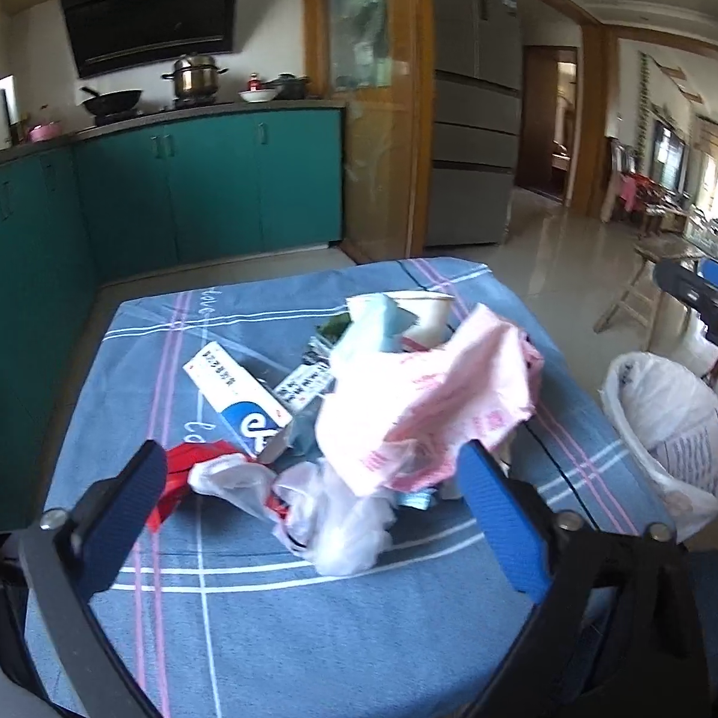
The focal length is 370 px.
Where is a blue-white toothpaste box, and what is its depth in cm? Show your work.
Position in the image: (250, 410)
Endpoints: (218, 412), (254, 378)
Size in pixels = √((254 - 218)² + (412 - 378)²) = 50 px
Actual size ≈ 4.2 cm
Distance from the camera = focal length · actual size / size in pixels = 370 · 4.2 / 50 = 31.1 cm
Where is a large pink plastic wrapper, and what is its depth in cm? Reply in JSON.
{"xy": [393, 426], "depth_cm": 18.1}
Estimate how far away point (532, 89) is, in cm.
326.8
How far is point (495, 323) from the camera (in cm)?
20.3
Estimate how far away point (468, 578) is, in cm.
18.8
